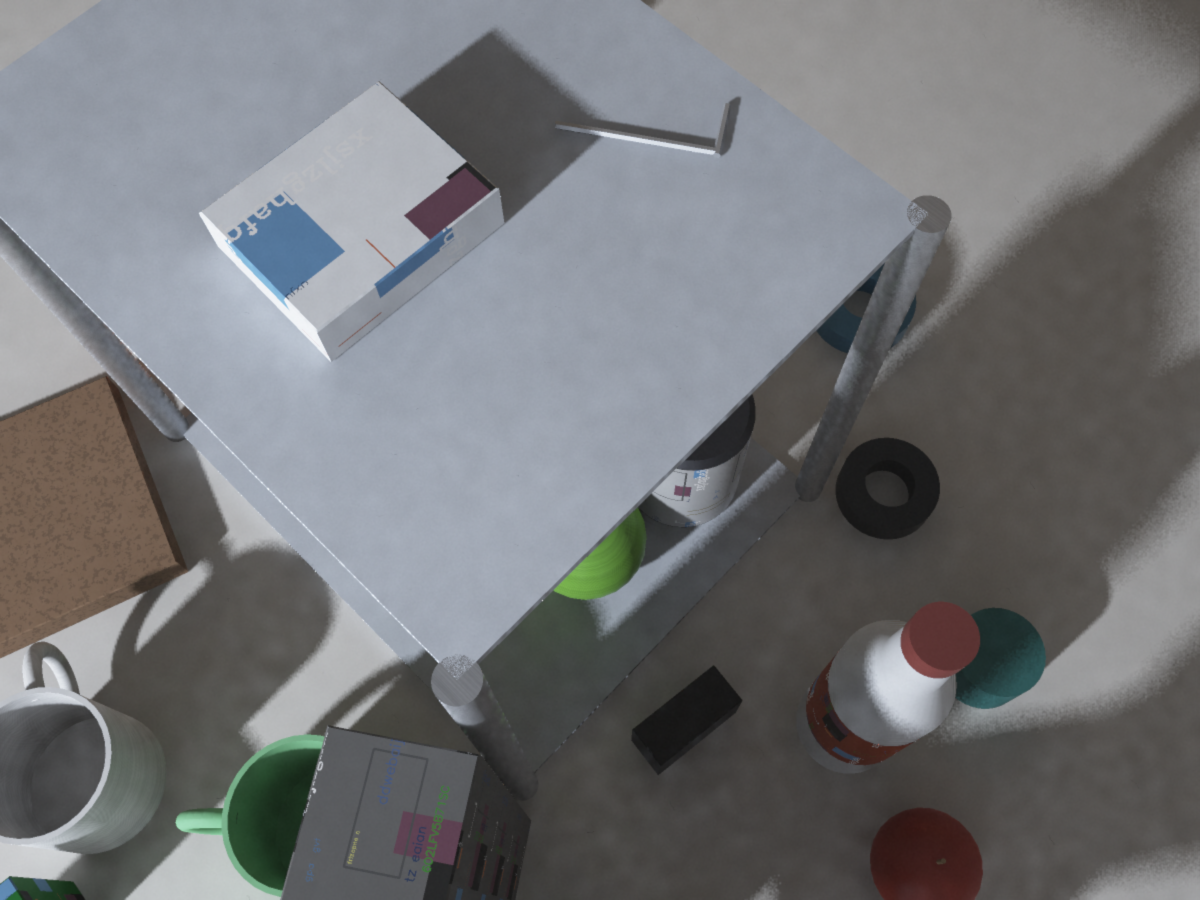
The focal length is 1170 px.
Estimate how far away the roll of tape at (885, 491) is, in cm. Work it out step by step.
Actual size: about 6.8 cm
Endpoints: (865, 533), (910, 443)
Size in the image = sqrt((910 - 865)^2 + (533 - 443)^2) = 101 px
Distance from the camera = focal length * actual size / size in the image = 1170 * 6.8 / 101 = 78.8 cm
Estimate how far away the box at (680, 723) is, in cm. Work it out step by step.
Actual size: about 6.4 cm
Endpoints: (642, 754), (729, 685)
Size in the image = sqrt((729 - 642)^2 + (754 - 685)^2) = 111 px
Distance from the camera = focal length * actual size / size in the image = 1170 * 6.4 / 111 = 67.5 cm
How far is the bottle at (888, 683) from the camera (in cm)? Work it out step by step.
Actual size: about 5.9 cm
Endpoints: (856, 631), (922, 736)
Size in the image = sqrt((922 - 856)^2 + (736 - 631)^2) = 124 px
Distance from the camera = focal length * actual size / size in the image = 1170 * 5.9 / 124 = 55.7 cm
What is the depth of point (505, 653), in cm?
72.7
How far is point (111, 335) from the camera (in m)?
0.667
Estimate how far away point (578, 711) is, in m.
0.713
